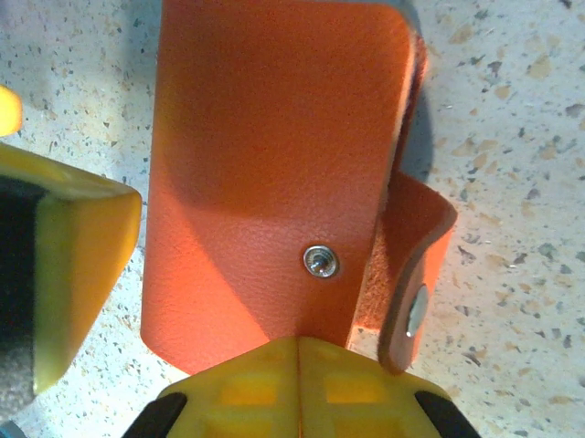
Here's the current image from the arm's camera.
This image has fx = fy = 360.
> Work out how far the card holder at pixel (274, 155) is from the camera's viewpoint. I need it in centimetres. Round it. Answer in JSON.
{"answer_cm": 8}
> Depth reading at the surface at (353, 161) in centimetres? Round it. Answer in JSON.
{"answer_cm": 7}
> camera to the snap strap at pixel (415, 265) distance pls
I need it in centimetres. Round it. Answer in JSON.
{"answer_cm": 7}
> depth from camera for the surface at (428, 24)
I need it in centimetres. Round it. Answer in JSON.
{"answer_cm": 8}
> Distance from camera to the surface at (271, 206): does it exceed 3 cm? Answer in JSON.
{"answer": true}
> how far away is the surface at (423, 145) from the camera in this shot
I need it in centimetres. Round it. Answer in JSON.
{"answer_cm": 8}
